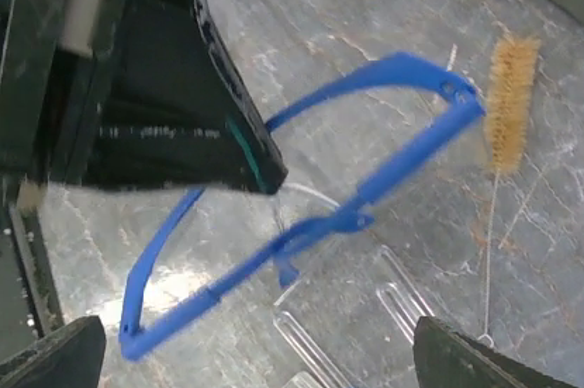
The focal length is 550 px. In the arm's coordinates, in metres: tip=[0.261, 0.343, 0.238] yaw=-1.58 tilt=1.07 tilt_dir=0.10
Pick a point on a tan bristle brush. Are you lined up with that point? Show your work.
Tan bristle brush: pixel (512, 72)
Spot straight below the gripper: (327, 347)
Error right in the image ≈ 0.125 m
Error up in the image ≈ 0.170 m
Image right, in the arm's axes = (cos(yaw), sin(yaw)) = (cos(-1.58), sin(-1.58)) = (-0.009, -1.000)
Image up, in the arm's axes = (-sin(yaw), cos(yaw)) = (1.000, -0.009)
Move = error right × image right + error up × image up = 0.125 × (-0.009, -1.000) + 0.170 × (1.000, -0.009) = (0.169, -0.127) m
Target = tip + move = (0.261, 0.343) + (0.169, -0.127) = (0.430, 0.216) m
Length of the move = √(0.169² + (-0.127)²) = 0.211 m
Lined up (within 0.02 m)? 0.211 ≥ 0.02, so no
